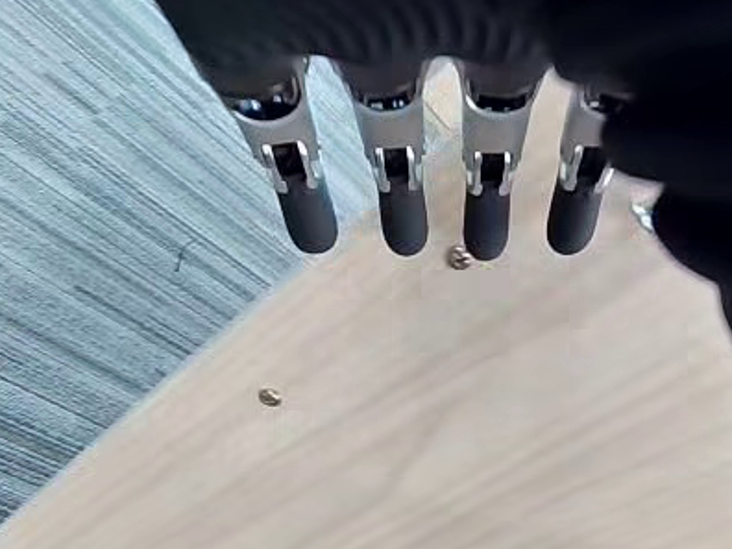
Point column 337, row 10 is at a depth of 7.0 cm.
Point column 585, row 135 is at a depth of 11.6 cm.
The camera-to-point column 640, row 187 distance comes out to 13.4 cm.
